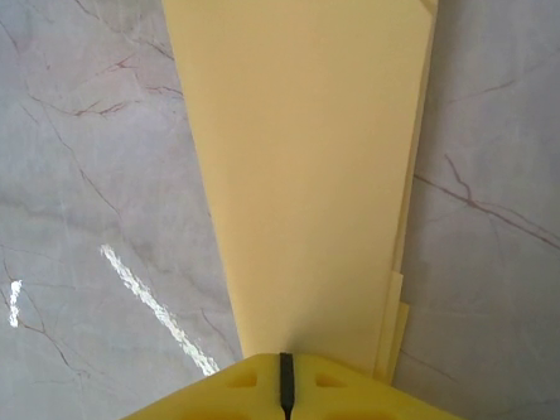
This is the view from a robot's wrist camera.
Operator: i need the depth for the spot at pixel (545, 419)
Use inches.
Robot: about 2.9 in
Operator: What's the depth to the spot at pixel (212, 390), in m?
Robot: about 0.076 m
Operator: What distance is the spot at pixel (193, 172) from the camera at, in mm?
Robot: about 100 mm
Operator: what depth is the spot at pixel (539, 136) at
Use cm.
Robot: about 6.7 cm
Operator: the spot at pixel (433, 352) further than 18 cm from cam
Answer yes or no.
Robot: no
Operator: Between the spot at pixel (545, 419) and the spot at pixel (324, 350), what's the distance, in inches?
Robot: about 1.4 in
